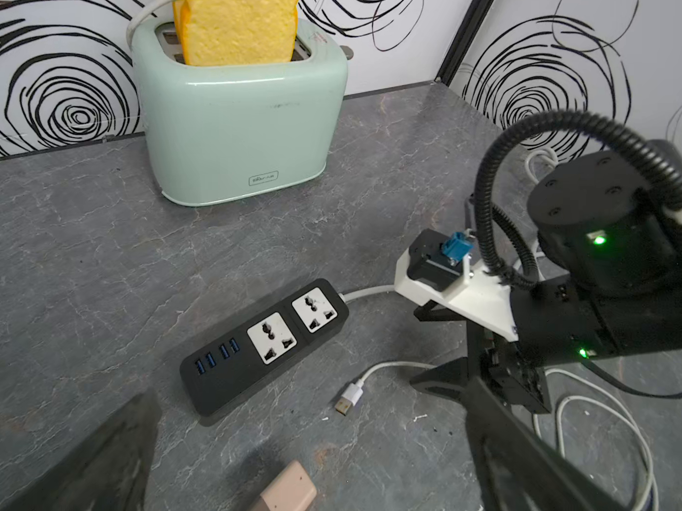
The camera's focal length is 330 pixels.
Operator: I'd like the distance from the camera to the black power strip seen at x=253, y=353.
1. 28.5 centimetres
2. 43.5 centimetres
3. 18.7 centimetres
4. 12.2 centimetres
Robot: 1
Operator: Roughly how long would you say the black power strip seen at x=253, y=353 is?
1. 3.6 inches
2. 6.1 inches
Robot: 2
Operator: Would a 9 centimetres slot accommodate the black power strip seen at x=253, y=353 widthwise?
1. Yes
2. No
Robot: 1
